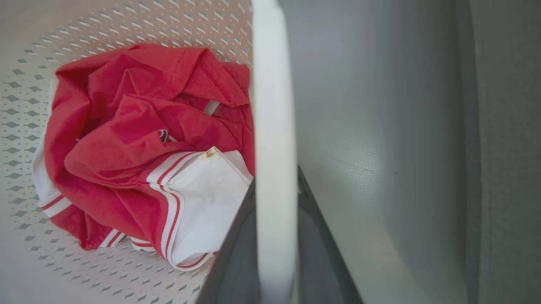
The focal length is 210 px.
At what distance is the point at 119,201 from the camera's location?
0.576 ft

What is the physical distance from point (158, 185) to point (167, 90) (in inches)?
3.25

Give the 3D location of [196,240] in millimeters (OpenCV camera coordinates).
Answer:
(-59, 73, 167)

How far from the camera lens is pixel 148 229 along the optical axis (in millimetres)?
173

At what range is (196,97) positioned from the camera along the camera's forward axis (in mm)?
196

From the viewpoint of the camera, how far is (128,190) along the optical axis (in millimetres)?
176

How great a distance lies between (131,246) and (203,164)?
0.441ft

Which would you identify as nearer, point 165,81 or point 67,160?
point 67,160

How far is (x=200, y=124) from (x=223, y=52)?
72 millimetres

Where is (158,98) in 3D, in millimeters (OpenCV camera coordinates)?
(-94, -44, 173)

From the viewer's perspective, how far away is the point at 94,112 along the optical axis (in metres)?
0.178

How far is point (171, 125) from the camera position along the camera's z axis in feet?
0.581

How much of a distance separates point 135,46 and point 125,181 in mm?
115

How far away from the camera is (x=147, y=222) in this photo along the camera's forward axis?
17.4cm

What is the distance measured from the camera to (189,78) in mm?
185

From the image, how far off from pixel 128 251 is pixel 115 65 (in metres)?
0.179

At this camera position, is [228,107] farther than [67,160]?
Yes

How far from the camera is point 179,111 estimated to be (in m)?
0.175

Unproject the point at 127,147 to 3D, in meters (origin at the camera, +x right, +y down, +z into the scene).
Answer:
(-0.103, -0.003, 0.148)

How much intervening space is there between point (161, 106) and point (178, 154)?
0.042 meters

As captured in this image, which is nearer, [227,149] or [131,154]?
[131,154]
